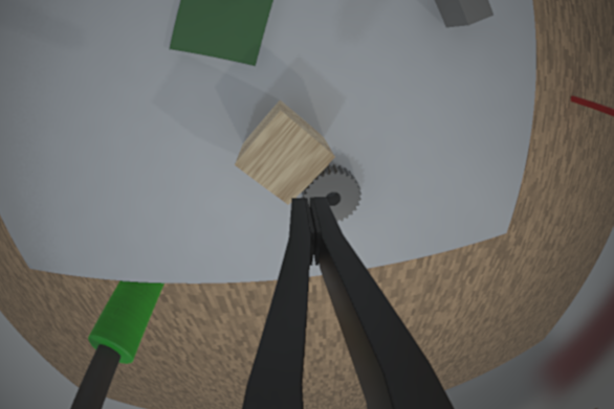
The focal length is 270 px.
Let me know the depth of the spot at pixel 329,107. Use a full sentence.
The z-distance from the camera to the spot at pixel 329,107 is 19.9 cm.

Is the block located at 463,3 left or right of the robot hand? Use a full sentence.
Relative to the gripper, the block located at 463,3 is on the right.

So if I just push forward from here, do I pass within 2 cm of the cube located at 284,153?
Yes

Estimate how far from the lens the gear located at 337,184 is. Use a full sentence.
The gear located at 337,184 sits 20.6 cm from the camera.

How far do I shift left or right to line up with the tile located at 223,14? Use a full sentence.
Relative to the jaws, the side-to-side position of the tile located at 223,14 is 5.1 cm left.

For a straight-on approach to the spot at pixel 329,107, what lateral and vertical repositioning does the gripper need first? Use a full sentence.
To line the gripper up with the spot at pixel 329,107, it should move 2.7 cm right and 2.5 cm up.

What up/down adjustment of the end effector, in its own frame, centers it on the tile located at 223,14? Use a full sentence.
In tool coordinates, the vertical delta from the gripper's pointing axis to the tile located at 223,14 is 9.5 cm up.

